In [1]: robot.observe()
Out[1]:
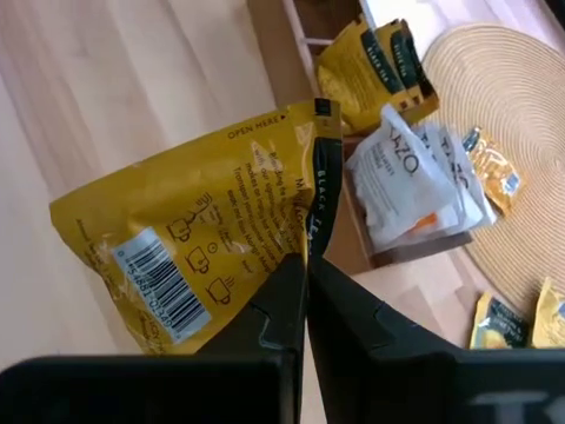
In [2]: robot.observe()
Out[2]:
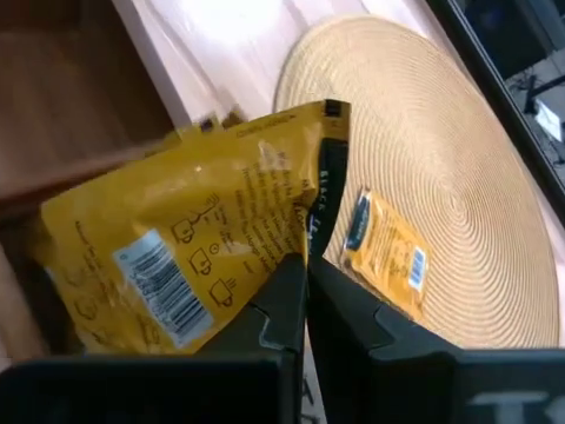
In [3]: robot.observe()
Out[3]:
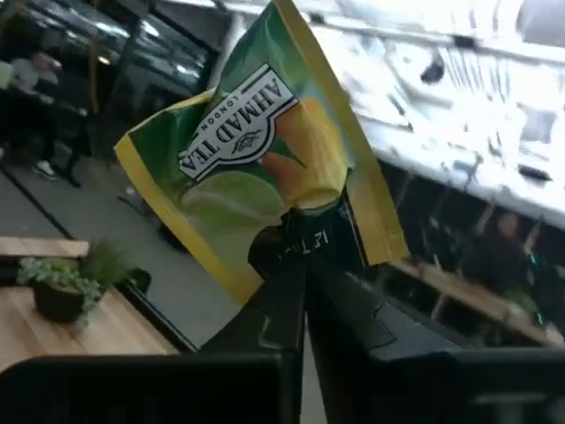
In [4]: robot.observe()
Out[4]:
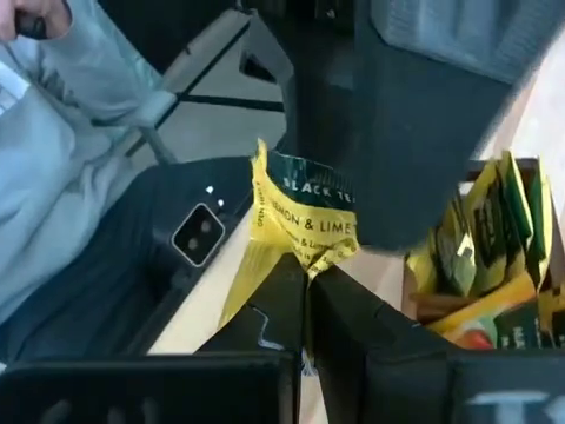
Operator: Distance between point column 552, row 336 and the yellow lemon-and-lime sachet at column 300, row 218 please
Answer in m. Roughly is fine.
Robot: 0.12 m
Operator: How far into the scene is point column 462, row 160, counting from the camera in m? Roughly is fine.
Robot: 0.07 m
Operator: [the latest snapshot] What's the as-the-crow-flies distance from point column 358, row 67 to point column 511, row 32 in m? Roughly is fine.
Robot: 0.03 m
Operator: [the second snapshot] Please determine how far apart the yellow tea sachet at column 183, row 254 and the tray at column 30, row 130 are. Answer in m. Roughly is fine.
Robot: 0.10 m
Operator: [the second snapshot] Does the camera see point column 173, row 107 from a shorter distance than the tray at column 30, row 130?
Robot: Nope
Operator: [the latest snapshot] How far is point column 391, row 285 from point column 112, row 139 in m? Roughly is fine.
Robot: 0.71 m
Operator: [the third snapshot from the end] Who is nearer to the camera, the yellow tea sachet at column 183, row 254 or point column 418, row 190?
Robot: The yellow tea sachet at column 183, row 254
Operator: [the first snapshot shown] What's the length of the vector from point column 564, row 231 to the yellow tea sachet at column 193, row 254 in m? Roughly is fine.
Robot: 0.40 m
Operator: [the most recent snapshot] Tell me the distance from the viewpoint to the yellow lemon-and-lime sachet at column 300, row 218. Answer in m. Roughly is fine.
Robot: 0.11 m
